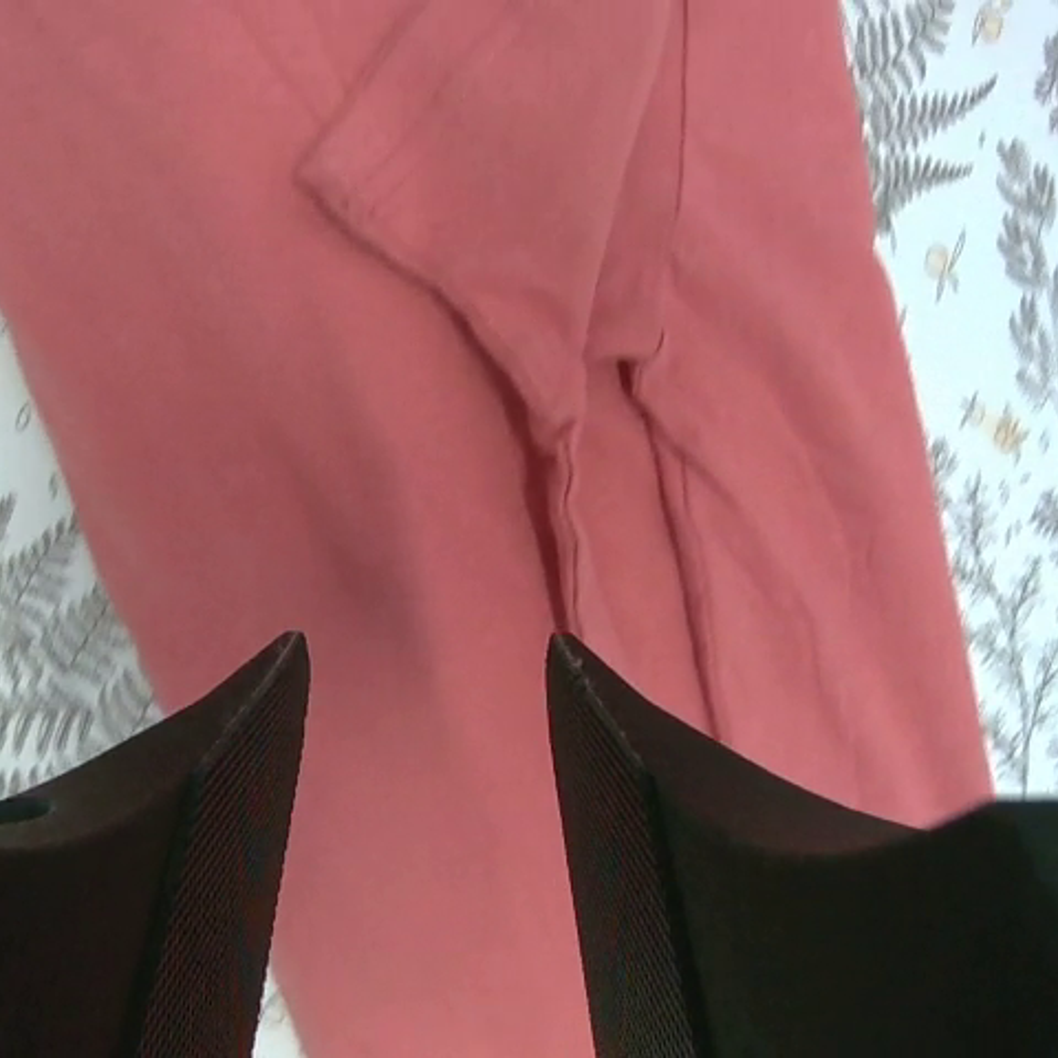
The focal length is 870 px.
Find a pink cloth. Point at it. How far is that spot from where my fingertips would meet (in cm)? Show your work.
Where the fingertips would meet: pixel (424, 650), depth ≈ 14.9 cm
Pink cloth: pixel (455, 329), depth ≈ 22.9 cm
Ahead = object depth − fingertip depth = 22.9 − 14.9 = 8.0 cm
Right of the fingertips ≈ 0.7 cm
Down from the fingertips ≈ -7.4 cm
Total distance = √(ahead² + right² + down²) = √(8.0² + 0.7² + (-7.4)²) = 10.9 cm
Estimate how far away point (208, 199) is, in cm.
21.0
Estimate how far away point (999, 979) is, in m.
0.04
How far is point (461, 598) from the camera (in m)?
0.24
